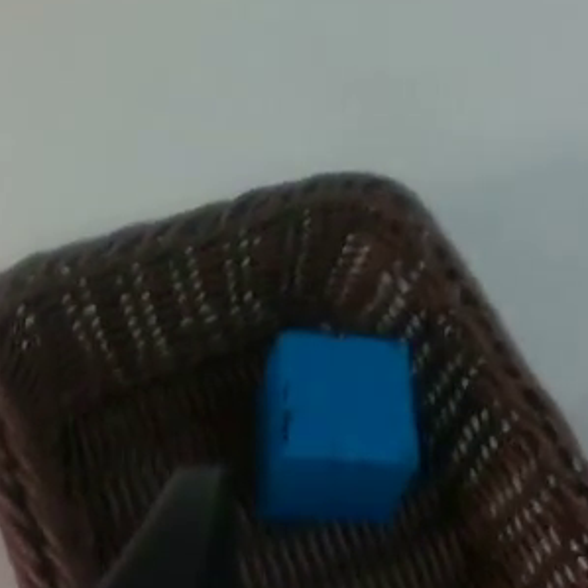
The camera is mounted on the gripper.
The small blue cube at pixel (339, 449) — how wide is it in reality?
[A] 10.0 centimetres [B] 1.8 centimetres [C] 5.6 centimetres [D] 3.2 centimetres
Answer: [C]
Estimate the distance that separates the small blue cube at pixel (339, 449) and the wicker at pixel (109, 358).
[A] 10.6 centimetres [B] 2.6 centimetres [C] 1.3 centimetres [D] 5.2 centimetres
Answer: [A]
